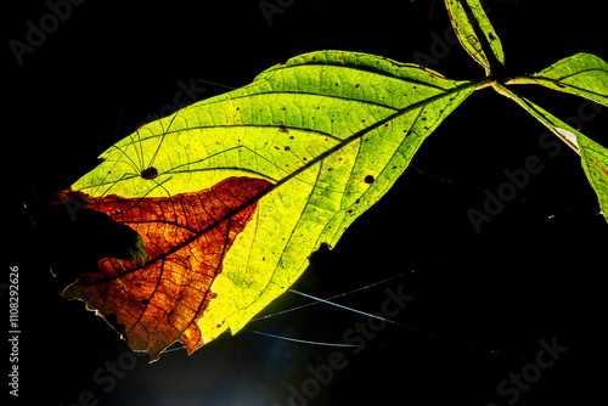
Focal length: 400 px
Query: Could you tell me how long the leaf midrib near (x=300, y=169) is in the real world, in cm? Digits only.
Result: 11
